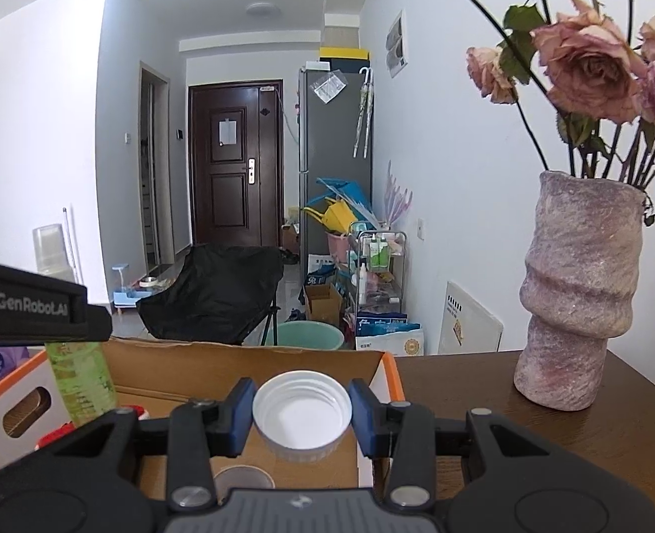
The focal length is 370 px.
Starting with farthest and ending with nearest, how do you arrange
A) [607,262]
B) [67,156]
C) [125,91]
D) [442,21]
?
[125,91], [67,156], [442,21], [607,262]

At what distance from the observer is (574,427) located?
293 millimetres

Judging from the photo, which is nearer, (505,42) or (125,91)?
(505,42)

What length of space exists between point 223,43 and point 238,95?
2.294 feet

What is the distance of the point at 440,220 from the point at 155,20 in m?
3.415

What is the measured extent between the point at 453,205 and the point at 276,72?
356.9 cm

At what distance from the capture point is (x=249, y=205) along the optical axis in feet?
14.499

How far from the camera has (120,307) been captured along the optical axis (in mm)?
2415

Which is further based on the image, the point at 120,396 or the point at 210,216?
the point at 210,216

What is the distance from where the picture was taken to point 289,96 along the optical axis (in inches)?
161.65

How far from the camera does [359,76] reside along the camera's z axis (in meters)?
2.579

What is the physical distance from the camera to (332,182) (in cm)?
248.8

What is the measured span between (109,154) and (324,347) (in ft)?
6.901

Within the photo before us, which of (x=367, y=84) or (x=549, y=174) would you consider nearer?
(x=549, y=174)

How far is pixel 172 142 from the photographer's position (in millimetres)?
3692

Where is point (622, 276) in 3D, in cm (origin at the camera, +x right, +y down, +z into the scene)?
(27.3, 0.1, 26.4)

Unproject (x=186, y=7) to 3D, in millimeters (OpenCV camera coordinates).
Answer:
(-1294, -2569, 2796)

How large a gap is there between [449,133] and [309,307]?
4.156ft

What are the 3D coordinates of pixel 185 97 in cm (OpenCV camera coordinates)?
(-170.3, -212.4, 403.4)

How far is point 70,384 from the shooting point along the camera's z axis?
0.491ft

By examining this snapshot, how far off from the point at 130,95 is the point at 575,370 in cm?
335.5

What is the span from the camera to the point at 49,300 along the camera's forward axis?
0.301 ft

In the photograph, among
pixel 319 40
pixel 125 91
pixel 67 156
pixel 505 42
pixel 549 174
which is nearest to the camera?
pixel 505 42
